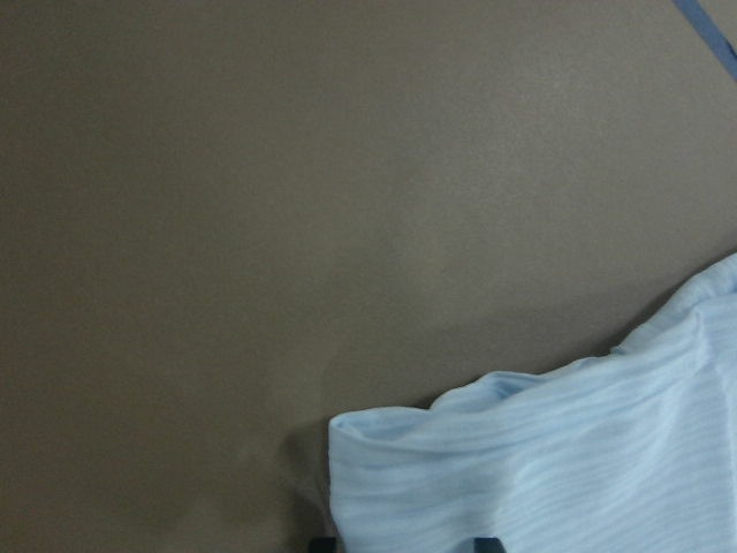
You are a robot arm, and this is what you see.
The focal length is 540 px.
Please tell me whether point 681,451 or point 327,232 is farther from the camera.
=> point 681,451
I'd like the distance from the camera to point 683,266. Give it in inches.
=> 8.2 in
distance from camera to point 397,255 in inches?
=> 6.4 in
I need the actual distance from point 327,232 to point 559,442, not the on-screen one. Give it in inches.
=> 3.9 in
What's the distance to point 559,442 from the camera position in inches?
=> 6.7 in
